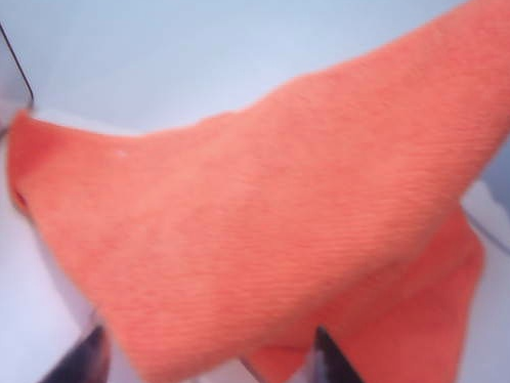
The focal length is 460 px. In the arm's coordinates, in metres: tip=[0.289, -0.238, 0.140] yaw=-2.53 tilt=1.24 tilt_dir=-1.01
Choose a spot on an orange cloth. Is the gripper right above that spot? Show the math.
Orange cloth: pixel (229, 232)
Going straight down, the gripper lands: below the picture
Gap right in the picture ≈ 0.009 m
Gap up in the picture ≈ 0.063 m
Picture right, in the arm's axes = (cos(yaw), sin(yaw)) = (cos(-2.53), sin(-2.53)) = (-0.819, -0.574)
Picture up, in the arm's axes = (-sin(yaw), cos(yaw)) = (0.574, -0.819)
Move = gap right * picture right + gap up * picture up = 0.009 * (-0.819, -0.574) + 0.063 * (0.574, -0.819) = (0.029, -0.057) m
Target = tip + move = (0.289, -0.238) + (0.029, -0.057) = (0.318, -0.295) m
Distance to move = sqrt(0.029^2 + (-0.057)^2) = 0.064 m
Lined up (within 0.02 m)? 0.064 >= 0.02, so no
